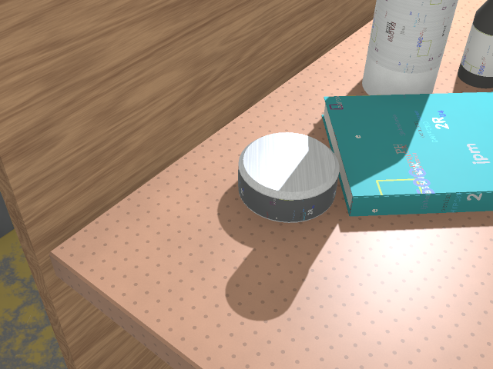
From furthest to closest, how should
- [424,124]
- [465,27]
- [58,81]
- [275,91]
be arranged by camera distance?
[465,27] → [275,91] → [424,124] → [58,81]

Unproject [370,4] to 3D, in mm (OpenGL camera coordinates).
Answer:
(154, 224, -723)

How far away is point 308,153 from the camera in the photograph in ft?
1.620

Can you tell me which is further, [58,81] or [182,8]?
[182,8]

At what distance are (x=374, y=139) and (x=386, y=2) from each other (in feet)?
0.441

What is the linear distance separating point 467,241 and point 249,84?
0.833ft

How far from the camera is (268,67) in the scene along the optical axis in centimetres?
59.5

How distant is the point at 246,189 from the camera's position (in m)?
0.478

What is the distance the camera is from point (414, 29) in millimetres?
548

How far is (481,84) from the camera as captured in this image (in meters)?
0.632

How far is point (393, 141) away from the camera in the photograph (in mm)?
527

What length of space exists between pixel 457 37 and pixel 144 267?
1.641 ft

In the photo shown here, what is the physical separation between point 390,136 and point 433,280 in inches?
5.89

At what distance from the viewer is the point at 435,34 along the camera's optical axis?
1.817 ft

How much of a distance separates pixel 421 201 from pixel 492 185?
0.203ft

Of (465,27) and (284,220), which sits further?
(465,27)

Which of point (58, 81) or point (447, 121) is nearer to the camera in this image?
point (58, 81)

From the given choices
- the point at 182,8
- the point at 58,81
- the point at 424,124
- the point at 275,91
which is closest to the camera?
the point at 58,81

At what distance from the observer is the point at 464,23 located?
74.4 centimetres

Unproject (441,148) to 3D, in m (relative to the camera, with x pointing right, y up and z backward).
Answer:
(0.175, 0.032, -0.520)

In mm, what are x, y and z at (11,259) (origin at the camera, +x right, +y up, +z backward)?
(-574, -183, -1417)

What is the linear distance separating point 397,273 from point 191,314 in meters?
0.160

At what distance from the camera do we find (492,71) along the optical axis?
2.031 feet
